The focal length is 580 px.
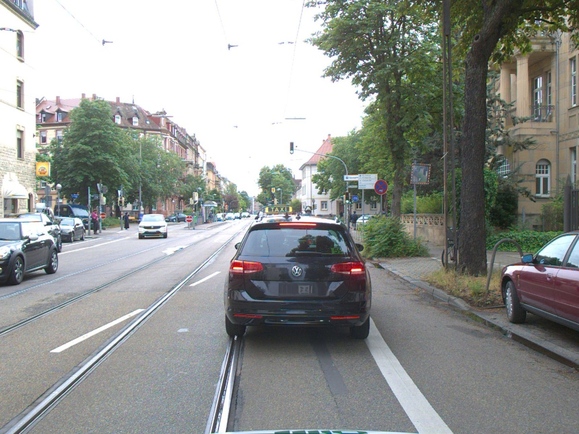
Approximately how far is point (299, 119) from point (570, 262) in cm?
3952

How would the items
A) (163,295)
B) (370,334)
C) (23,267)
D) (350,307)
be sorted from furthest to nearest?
(23,267) → (163,295) → (370,334) → (350,307)

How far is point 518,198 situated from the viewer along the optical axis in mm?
28678

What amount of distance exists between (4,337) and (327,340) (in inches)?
161

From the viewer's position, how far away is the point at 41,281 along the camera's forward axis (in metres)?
13.6

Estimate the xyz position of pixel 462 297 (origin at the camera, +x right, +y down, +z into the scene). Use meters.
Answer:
(3.24, 1.44, 10.98)

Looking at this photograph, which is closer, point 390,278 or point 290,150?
point 390,278

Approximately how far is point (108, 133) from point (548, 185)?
46459 millimetres

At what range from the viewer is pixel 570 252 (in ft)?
24.2

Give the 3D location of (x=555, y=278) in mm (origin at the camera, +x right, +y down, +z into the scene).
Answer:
(3446, 757, 7580)

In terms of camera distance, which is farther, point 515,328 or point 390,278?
point 390,278

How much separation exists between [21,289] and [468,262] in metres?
9.49

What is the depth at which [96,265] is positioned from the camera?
1762 centimetres

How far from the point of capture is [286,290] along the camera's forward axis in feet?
20.7

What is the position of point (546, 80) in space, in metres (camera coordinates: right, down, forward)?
(13.31, -6.71, 30.16)

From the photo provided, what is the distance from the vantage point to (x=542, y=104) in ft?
99.7

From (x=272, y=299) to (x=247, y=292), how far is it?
0.28 m

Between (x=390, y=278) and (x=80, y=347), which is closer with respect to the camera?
(x=80, y=347)

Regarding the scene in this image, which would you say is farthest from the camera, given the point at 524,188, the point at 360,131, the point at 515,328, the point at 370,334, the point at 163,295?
the point at 360,131

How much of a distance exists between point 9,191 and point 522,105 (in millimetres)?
32685

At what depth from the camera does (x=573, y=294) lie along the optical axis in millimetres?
7154

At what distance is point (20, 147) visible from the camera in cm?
4309

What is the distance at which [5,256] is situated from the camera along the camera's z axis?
12795 mm
